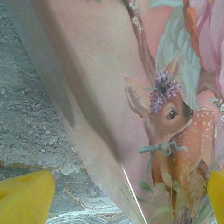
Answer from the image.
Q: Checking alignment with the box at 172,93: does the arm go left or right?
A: From the hand's current position, the box at 172,93 is to the right.
